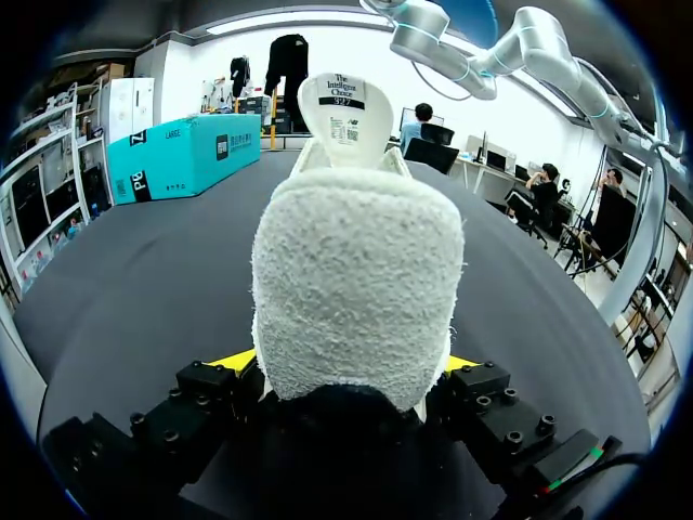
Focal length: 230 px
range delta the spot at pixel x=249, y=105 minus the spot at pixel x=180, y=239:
6 ft
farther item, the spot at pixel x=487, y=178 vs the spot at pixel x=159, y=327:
the spot at pixel x=487, y=178
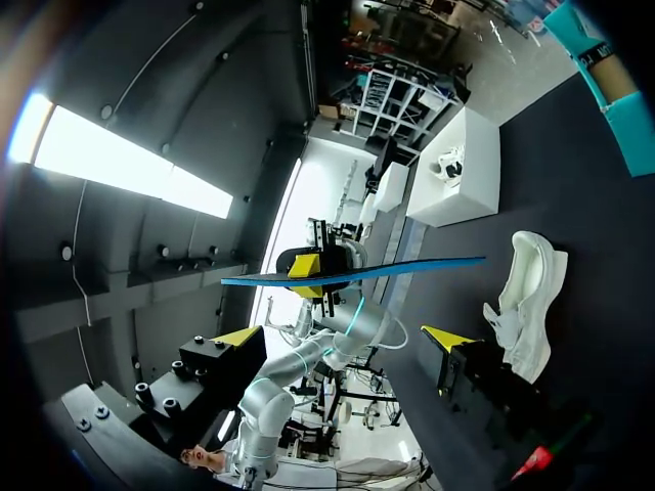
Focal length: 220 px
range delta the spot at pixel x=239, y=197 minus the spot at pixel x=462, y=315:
12 ft
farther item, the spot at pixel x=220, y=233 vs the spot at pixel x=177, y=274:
the spot at pixel x=220, y=233
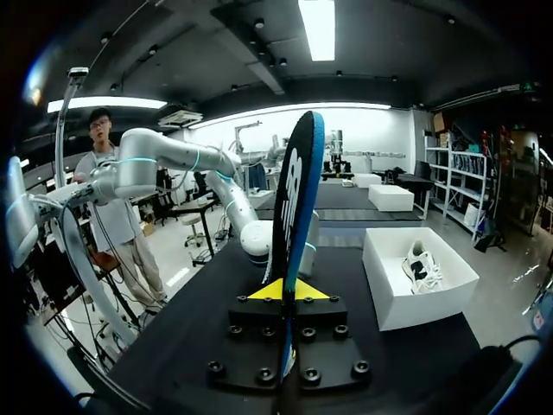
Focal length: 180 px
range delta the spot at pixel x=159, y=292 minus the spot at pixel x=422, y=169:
-7 ft
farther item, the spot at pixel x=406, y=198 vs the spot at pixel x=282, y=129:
the spot at pixel x=282, y=129
